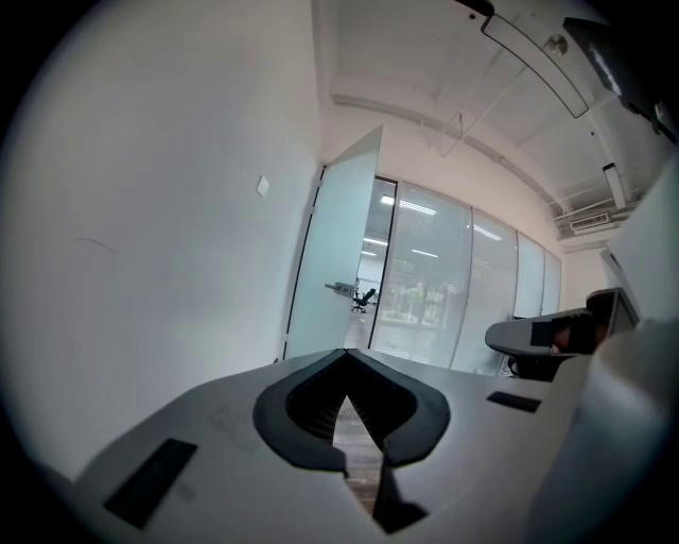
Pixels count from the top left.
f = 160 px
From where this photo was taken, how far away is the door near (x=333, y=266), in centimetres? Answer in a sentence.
The door near (x=333, y=266) appears at a camera distance of 114.7 centimetres.

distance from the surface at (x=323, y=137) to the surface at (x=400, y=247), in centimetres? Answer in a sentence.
Between the surface at (x=323, y=137) and the surface at (x=400, y=247), the distance is 154.4 centimetres.

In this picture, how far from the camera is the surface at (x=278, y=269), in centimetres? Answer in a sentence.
Along the camera's viewing axis, the surface at (x=278, y=269) is 125.5 centimetres out.

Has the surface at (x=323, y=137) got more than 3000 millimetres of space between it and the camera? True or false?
False.

